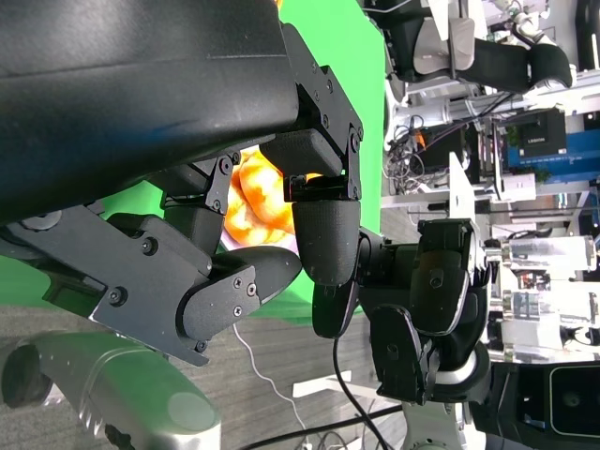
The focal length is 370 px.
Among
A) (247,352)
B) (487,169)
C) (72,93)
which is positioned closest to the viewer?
(72,93)

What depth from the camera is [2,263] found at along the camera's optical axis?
247 mm

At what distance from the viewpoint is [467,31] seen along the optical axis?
1.723 metres

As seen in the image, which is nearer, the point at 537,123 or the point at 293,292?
the point at 293,292

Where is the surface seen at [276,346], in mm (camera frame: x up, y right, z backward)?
(-498, -124, -1521)

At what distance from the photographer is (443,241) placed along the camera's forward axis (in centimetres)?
19.4

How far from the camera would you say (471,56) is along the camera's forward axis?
1.665m

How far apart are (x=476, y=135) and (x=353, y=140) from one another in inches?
134.43

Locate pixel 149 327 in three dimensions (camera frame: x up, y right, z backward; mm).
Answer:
(-24, -37, -87)

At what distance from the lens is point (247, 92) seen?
78 mm

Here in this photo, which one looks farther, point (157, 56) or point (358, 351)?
point (358, 351)

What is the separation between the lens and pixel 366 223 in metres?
0.719

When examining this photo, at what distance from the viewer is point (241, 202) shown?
379 millimetres

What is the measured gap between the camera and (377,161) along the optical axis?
2.535 feet

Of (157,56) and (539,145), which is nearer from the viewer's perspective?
(157,56)

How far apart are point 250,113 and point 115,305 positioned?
52 millimetres

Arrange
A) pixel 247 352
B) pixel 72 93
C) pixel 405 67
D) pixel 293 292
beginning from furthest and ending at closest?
1. pixel 405 67
2. pixel 247 352
3. pixel 293 292
4. pixel 72 93

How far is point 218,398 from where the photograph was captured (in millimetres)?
1255

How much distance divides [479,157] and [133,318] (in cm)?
359.8

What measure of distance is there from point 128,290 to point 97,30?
0.172ft

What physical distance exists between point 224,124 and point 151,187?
27.9 centimetres

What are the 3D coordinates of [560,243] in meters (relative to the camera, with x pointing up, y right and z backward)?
(-0.063, 0.937, -1.337)

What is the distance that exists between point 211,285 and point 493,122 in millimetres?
3300
